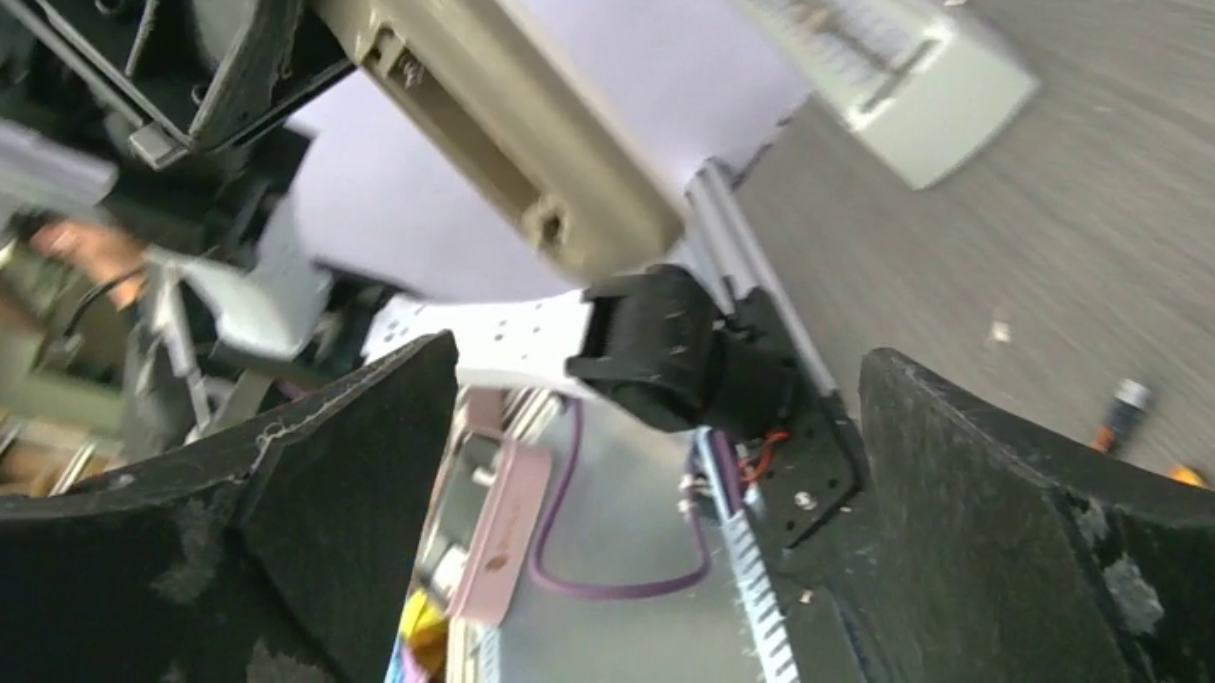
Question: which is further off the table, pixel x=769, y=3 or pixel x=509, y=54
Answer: pixel x=509, y=54

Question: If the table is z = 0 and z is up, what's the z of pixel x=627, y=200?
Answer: approximately 260 millimeters

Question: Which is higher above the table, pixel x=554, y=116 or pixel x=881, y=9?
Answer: pixel x=554, y=116

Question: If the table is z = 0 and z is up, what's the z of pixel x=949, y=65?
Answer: approximately 54 millimeters

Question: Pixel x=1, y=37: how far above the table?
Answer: approximately 418 millimeters

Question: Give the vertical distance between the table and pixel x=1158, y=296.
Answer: approximately 0 millimeters

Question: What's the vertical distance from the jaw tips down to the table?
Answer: approximately 247 millimeters

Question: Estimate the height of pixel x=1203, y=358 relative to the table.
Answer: approximately 0 millimeters

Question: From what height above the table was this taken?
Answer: approximately 316 millimeters

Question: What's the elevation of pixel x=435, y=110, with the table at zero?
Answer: approximately 300 millimeters

